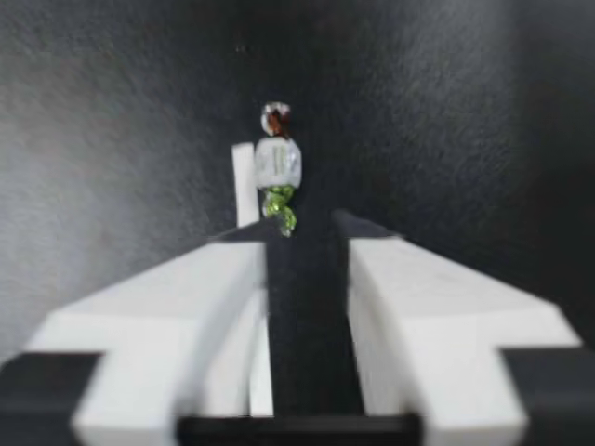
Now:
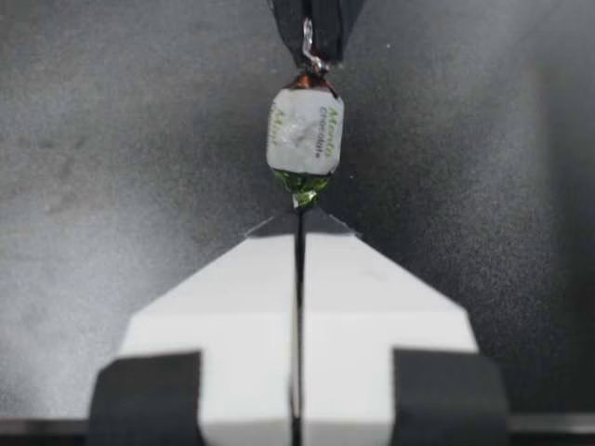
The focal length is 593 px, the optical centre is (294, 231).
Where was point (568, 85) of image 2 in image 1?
out of view
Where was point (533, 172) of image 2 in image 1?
[489, 39]
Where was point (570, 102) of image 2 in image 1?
out of view
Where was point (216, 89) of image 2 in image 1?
out of view
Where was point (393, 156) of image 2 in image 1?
[301, 25]
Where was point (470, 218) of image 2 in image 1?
[406, 108]
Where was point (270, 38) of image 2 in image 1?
out of view
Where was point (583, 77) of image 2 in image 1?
out of view
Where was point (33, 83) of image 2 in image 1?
out of view
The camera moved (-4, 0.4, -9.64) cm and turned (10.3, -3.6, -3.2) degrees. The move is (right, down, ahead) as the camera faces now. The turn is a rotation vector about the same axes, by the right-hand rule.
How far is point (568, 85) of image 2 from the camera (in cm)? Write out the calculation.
Match in image 1: out of view, so can't triangulate
Depth by eye ≈ 39.8 cm
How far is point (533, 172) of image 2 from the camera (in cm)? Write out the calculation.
Match in image 1: (489, 39)
Lens distortion: small
Corrected for the turn = (489, 39) rotated by (-10.3, 3.6, 3.2) degrees = (530, 160)
Shift in y = 160 - 172 = -12 px
Pixels from centre = 160 - 231 = -71 px
Depth = (focal length * move down - pixels from centre * move ahead) / shift = (593 * 0.4 - (-71) * (-9.64)) / (-12) = (237.2 - 684.44) / (-12) = -447.24 / (-12) = 37.3 cm
